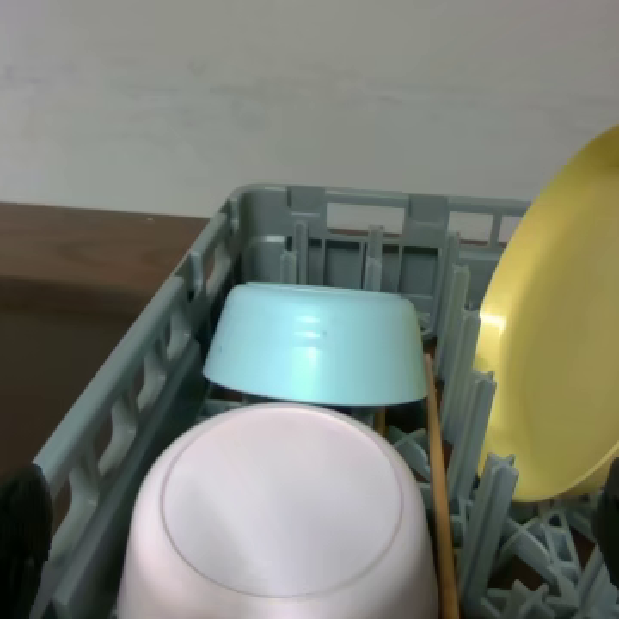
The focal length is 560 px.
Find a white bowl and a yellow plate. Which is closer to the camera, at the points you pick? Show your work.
White bowl: at (279, 530), depth ≈ 17.4 cm
Yellow plate: at (612, 289), depth ≈ 26.5 cm
Comparison: 17.4 < 26.5
Answer: white bowl
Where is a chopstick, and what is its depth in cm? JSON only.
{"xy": [444, 535], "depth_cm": 26.1}
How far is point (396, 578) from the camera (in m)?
0.165
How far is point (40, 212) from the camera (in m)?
0.636
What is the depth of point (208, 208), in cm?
63.4
